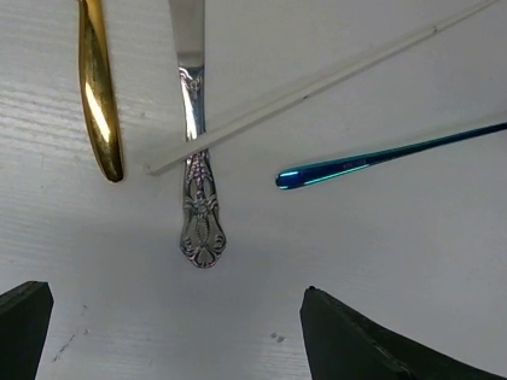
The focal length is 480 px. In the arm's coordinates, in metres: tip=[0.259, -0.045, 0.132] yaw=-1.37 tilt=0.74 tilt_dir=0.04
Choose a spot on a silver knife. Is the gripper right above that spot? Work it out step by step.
Silver knife: at (204, 241)
Going straight down, the gripper lands at: (151, 239)
Error right in the image: about 0.030 m
Error up in the image: about -0.001 m
Image right, in the arm's axes = (cos(yaw), sin(yaw)) = (cos(-1.37), sin(-1.37)) = (0.199, -0.980)
Image up, in the arm's axes = (-sin(yaw), cos(yaw)) = (0.980, 0.199)
Move = error right * image right + error up * image up = 0.030 * (0.199, -0.980) + (-0.001) * (0.980, 0.199) = (0.005, -0.030) m
Target = tip + move = (0.259, -0.045) + (0.005, -0.030) = (0.264, -0.075) m
Distance to move = sqrt(0.005^2 + (-0.030)^2) = 0.030 m
Lined up (within 0.02 m)? 0.030 >= 0.02, so no
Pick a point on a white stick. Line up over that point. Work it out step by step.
White stick: at (244, 117)
Going straight down, the gripper lands at: (151, 239)
Error right in the image: about 0.052 m
Error up in the image: about 0.069 m
Image right, in the arm's axes = (cos(yaw), sin(yaw)) = (cos(-1.37), sin(-1.37)) = (0.199, -0.980)
Image up, in the arm's axes = (-sin(yaw), cos(yaw)) = (0.980, 0.199)
Move = error right * image right + error up * image up = 0.052 * (0.199, -0.980) + 0.069 * (0.980, 0.199) = (0.078, -0.037) m
Target = tip + move = (0.259, -0.045) + (0.078, -0.037) = (0.337, -0.082) m
Distance to move = sqrt(0.078^2 + (-0.037)^2) = 0.086 m
Lined up before moving (within 0.02 m)? 0.086 >= 0.02, so no
